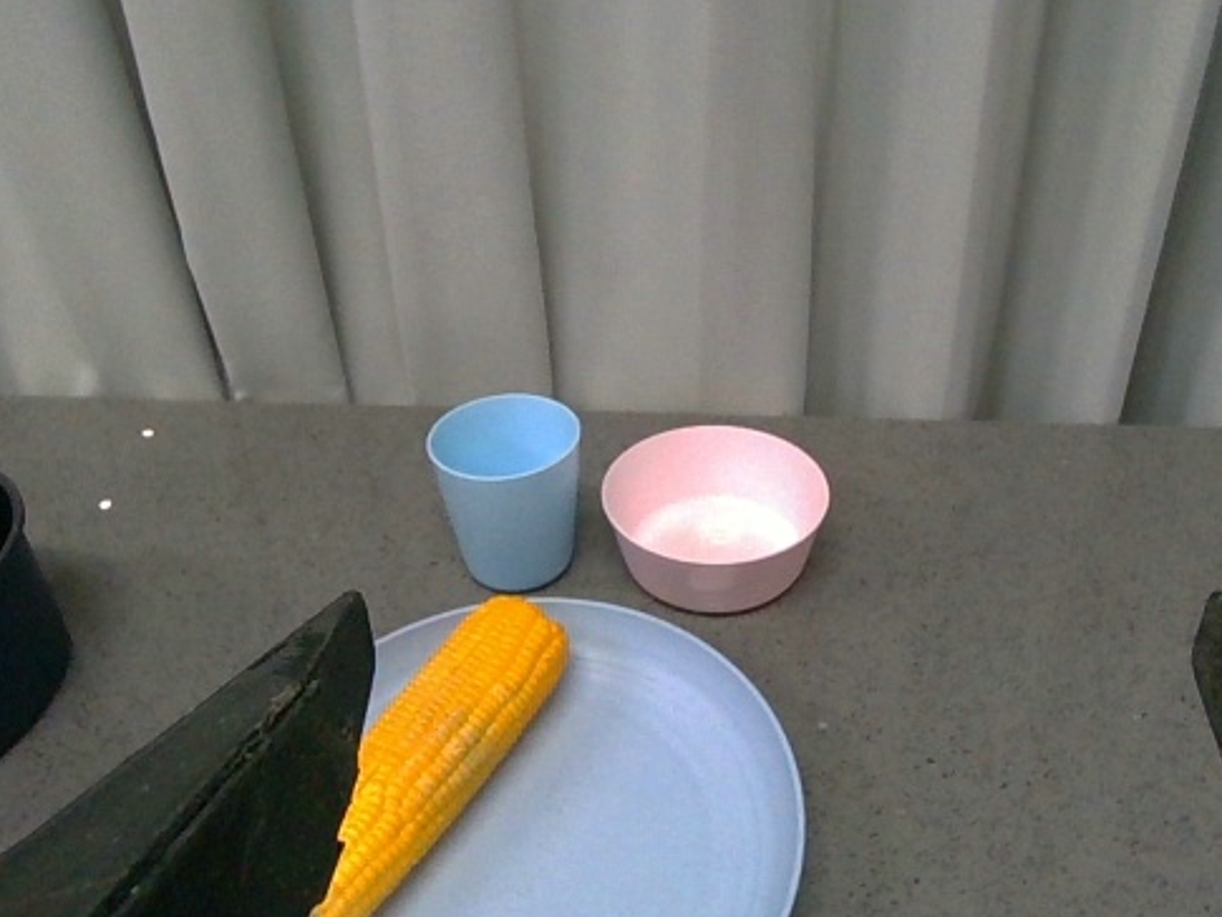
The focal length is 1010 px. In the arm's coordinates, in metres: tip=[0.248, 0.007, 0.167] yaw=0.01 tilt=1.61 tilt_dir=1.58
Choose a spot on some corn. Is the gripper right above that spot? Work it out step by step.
Corn: at (447, 731)
Spot straight below the gripper: below the image
Gap right in the image ≈ -0.105 m
Gap up in the image ≈ 0.200 m
Image right, in the arm's axes = (cos(yaw), sin(yaw)) = (cos(0.01), sin(0.01)) = (1.000, 0.010)
Image up, in the arm's axes = (-sin(yaw), cos(yaw)) = (-0.010, 1.000)
Move = gap right × image right + gap up × image up = -0.105 × (1.000, 0.010) + 0.200 × (-0.010, 1.000) = (-0.107, 0.199) m
Goal = tip + move = (0.248, 0.007) + (-0.107, 0.199) = (0.141, 0.206) m
Distance to move = √((-0.107)² + 0.199²) = 0.226 m
Lined up (within 0.02 m)? 0.226 ≥ 0.02, so no
